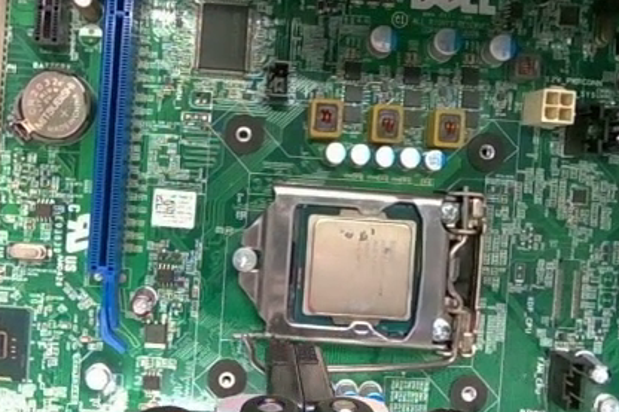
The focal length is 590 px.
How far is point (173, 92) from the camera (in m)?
0.180
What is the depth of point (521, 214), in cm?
18.3
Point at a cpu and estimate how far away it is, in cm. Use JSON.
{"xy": [359, 268], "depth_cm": 17.6}
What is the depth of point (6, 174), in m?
0.179
